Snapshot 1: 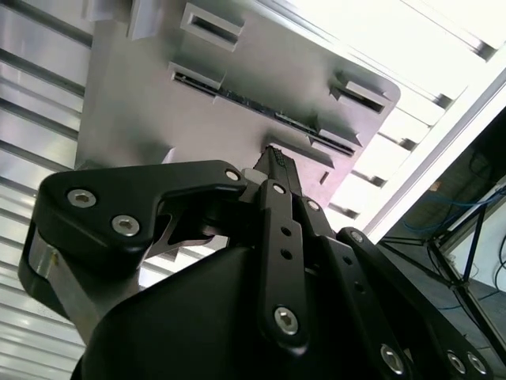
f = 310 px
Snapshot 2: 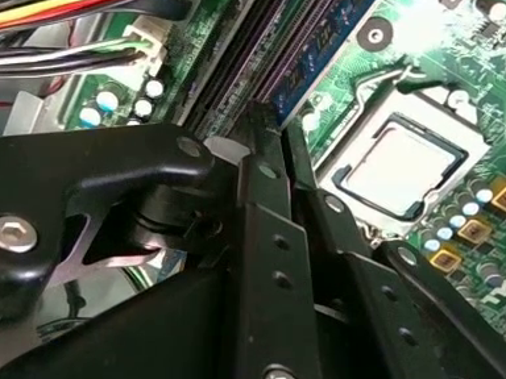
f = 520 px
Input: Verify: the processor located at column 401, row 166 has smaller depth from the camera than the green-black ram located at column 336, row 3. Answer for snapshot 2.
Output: No
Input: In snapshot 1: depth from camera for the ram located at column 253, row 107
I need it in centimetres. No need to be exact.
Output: 22 cm
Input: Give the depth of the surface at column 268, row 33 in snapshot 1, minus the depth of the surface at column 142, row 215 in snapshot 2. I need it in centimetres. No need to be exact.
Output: 10 cm
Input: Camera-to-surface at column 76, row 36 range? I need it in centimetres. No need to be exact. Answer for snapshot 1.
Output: 22 cm
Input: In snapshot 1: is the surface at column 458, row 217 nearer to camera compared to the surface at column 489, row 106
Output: No
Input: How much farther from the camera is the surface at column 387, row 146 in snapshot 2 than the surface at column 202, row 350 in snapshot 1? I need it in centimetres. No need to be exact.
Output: 14 cm
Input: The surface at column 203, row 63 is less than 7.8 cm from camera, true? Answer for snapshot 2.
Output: No
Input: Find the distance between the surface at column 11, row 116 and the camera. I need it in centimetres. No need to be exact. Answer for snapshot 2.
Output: 20 cm
